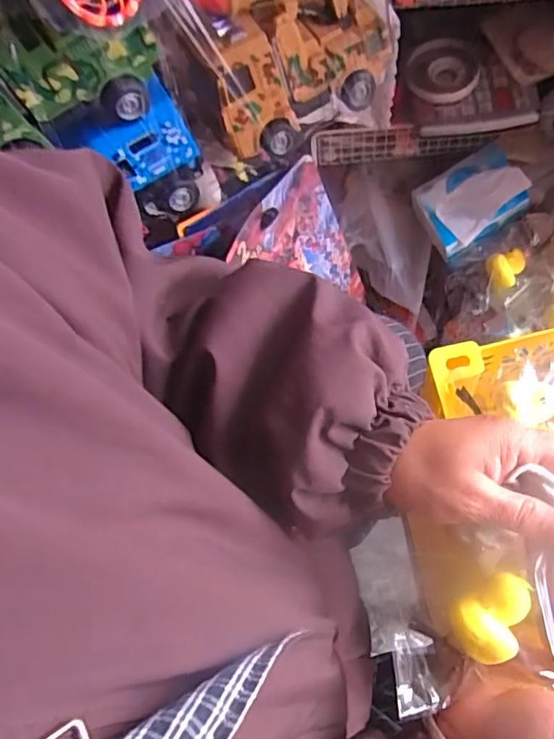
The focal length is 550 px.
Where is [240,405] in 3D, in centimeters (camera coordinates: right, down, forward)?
(-1.1, 2.3, 28.6)

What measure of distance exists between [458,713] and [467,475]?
12.9 centimetres

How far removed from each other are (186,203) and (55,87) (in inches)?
4.55

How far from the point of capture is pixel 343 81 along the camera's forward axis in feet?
1.561

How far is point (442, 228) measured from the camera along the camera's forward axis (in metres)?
0.652

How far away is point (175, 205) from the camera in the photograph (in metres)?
0.499

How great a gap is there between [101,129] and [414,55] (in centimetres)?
38.2

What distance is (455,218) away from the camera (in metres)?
0.642

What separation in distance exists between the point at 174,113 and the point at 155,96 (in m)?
0.016

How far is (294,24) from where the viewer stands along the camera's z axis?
0.446m

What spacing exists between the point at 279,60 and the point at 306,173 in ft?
0.448

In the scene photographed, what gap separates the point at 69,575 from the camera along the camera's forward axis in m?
0.184

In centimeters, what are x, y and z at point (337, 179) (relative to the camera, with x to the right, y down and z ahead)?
(9.5, -22.0, 73.4)

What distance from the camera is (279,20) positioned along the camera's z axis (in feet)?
1.449

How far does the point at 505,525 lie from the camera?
0.253 metres

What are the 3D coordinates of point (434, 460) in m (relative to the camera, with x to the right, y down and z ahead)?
(0.083, 0.048, 0.260)

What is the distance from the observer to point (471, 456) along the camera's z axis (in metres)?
0.255
